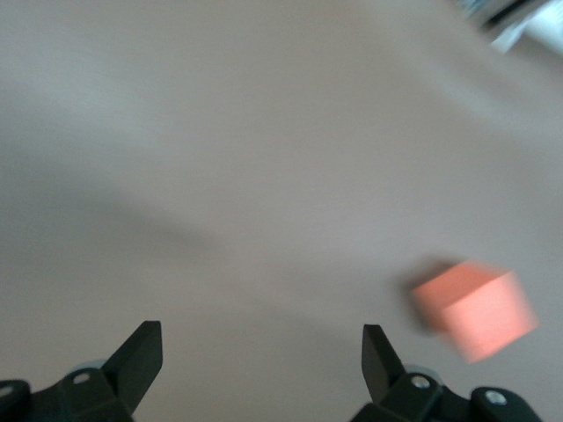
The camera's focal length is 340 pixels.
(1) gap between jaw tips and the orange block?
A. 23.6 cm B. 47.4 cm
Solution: A. 23.6 cm
